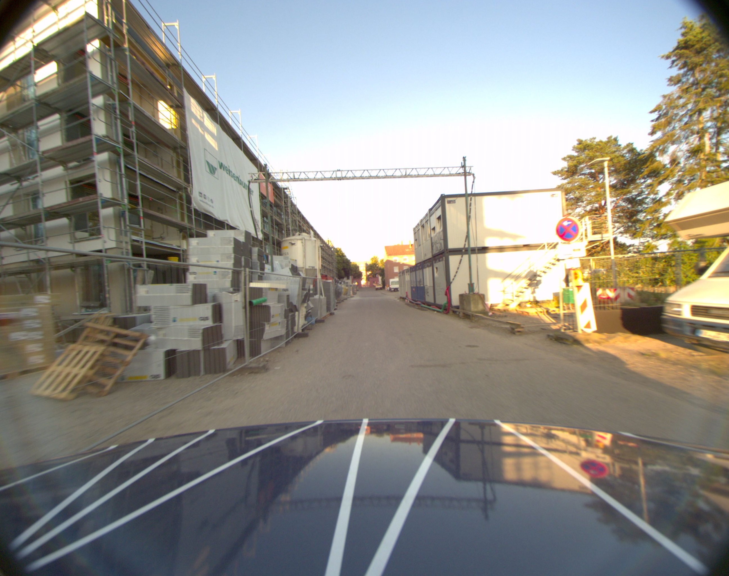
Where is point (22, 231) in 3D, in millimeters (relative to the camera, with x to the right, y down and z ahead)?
(-14503, -2519, 10800)

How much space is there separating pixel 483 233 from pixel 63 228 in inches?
715

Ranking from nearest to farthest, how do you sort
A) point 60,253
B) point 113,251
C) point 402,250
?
1. point 113,251
2. point 60,253
3. point 402,250

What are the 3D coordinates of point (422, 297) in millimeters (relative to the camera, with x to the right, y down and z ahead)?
(4003, 449, 18206)

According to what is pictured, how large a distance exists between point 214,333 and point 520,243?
43.6 ft

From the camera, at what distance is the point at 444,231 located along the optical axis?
12429mm

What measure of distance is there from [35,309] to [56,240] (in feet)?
27.7

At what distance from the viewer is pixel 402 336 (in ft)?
27.6

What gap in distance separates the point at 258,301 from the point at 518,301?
36.3 ft

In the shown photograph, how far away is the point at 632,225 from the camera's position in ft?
84.6

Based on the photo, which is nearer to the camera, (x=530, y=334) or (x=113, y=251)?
(x=530, y=334)

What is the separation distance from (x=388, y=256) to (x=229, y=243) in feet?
218

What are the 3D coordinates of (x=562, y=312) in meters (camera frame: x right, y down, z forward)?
(8.04, 0.90, 10.49)

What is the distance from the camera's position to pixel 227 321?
5335 millimetres

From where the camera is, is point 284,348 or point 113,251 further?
point 113,251

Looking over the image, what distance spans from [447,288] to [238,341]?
9565 mm

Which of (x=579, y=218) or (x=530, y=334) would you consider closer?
(x=530, y=334)

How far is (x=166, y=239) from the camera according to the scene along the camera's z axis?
1354cm

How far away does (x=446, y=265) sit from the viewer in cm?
1252

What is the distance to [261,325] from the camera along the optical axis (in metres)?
5.81

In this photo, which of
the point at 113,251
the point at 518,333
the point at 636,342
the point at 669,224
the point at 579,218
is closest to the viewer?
the point at 669,224

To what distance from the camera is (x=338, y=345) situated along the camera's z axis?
7555 mm

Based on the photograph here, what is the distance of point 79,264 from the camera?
8858mm
